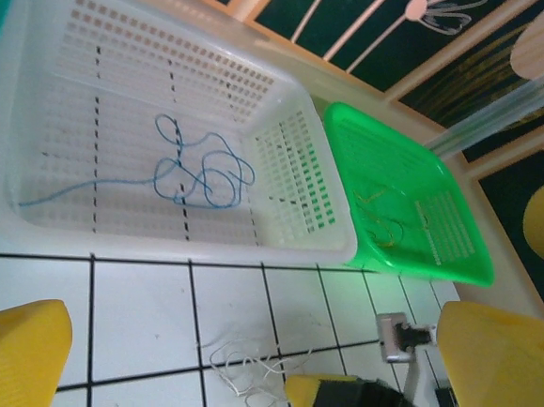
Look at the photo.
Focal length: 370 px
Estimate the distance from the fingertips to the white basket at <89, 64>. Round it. 39cm
